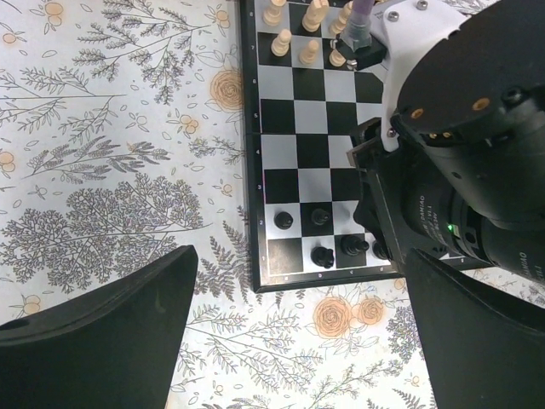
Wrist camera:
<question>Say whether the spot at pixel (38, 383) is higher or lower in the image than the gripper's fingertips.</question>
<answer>lower</answer>
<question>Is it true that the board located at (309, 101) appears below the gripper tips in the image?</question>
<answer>no</answer>
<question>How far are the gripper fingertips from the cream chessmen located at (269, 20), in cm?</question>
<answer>26.7</answer>
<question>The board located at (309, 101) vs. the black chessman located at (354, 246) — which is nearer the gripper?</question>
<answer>black chessman</answer>
